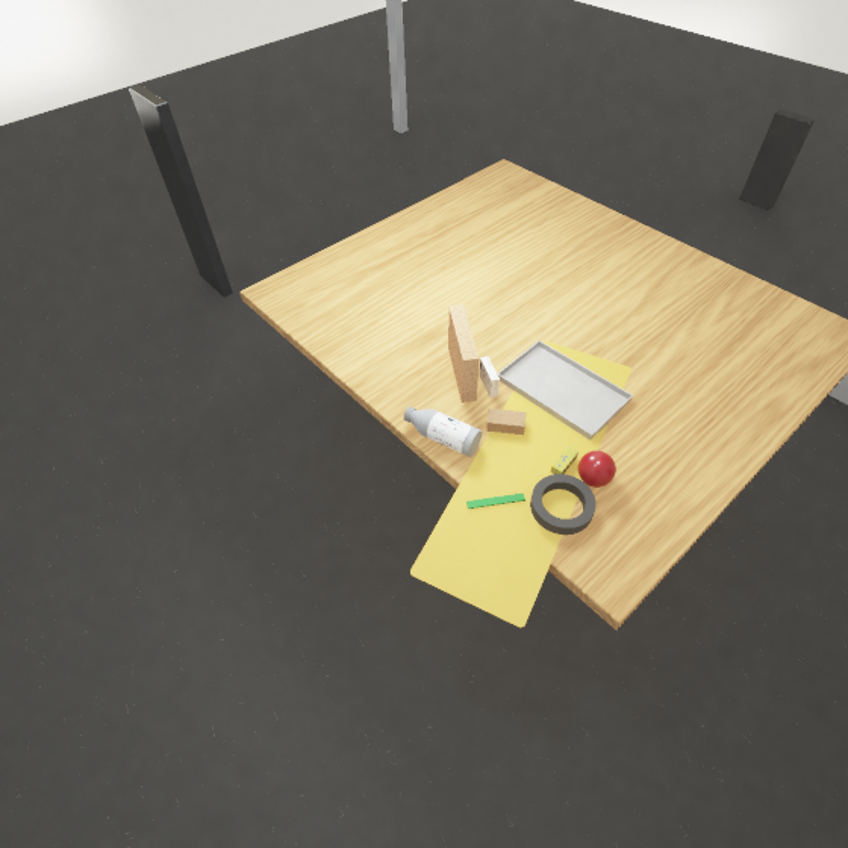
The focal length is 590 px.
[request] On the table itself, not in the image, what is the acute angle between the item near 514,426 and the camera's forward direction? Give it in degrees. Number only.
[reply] 79
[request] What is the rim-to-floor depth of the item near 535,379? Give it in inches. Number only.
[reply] 0.6
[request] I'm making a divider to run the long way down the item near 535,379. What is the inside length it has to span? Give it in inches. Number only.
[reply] 9.2
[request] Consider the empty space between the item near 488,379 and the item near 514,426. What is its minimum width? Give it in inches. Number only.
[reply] 2.0
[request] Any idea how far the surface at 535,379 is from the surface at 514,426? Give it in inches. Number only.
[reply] 6.3
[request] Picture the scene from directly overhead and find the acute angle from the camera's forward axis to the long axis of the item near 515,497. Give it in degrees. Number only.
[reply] 83
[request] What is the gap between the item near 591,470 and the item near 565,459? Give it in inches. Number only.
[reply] 0.7
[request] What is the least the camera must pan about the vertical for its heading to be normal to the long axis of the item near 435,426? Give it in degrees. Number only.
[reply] 31
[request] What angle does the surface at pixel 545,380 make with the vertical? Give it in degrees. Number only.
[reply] 90
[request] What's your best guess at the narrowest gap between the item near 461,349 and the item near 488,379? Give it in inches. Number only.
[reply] 0.8
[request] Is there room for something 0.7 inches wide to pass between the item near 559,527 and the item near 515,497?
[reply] no
